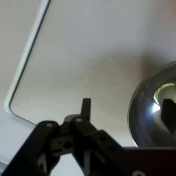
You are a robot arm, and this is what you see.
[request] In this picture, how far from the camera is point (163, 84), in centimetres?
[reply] 20.2 cm
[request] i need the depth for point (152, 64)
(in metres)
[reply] 0.231 m
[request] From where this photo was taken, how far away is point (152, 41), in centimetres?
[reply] 22.1 cm
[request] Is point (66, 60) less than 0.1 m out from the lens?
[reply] No
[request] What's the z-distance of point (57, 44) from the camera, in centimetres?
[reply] 23.3 cm
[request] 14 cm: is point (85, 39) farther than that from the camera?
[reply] Yes
